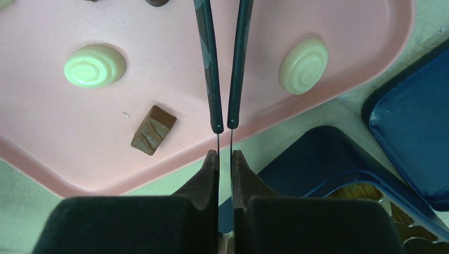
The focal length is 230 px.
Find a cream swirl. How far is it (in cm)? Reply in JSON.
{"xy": [303, 65], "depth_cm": 14.6}
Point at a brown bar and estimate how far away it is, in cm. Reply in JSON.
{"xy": [153, 136], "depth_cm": 17.1}
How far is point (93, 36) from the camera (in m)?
0.144
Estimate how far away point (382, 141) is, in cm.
19.4
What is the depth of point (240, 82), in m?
0.124
